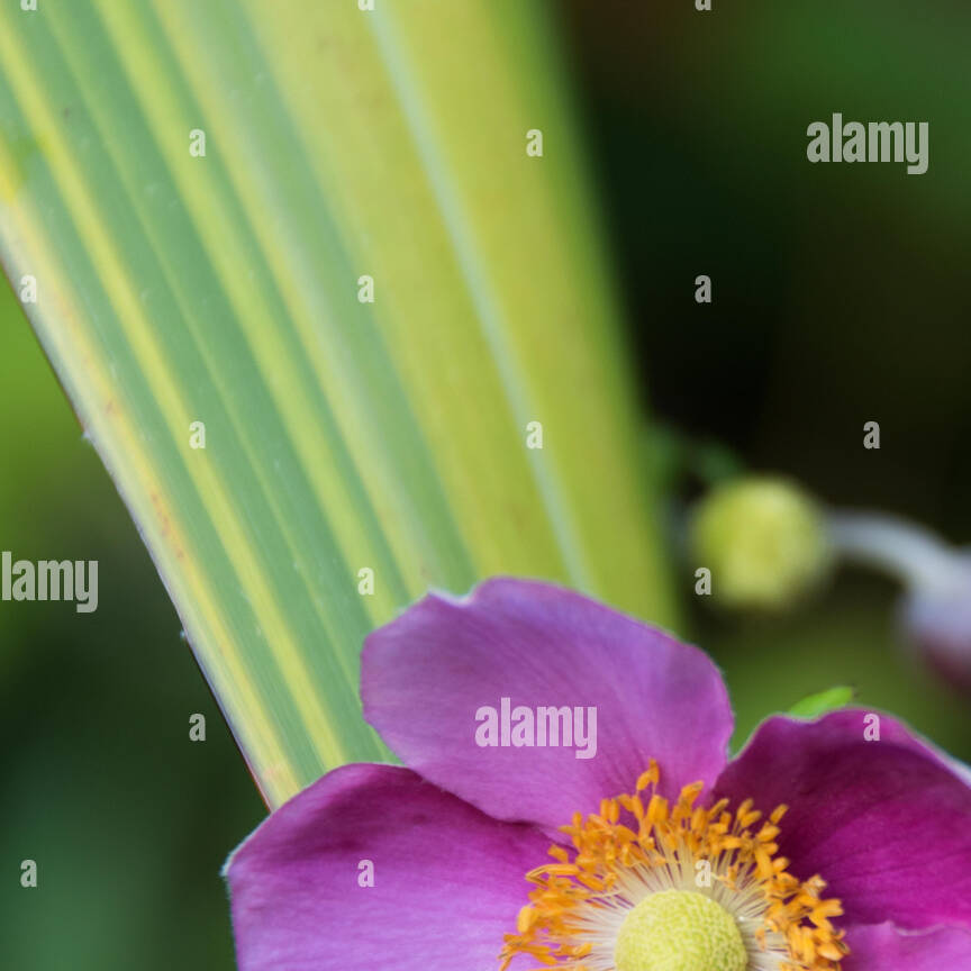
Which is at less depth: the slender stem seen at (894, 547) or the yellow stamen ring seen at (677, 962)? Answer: The yellow stamen ring.
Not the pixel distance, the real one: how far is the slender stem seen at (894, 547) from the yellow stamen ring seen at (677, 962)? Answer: Roughly 69 mm.
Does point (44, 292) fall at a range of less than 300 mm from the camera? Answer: Yes.
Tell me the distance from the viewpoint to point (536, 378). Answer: Roughly 149 mm.
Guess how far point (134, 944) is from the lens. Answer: Roughly 190 mm.
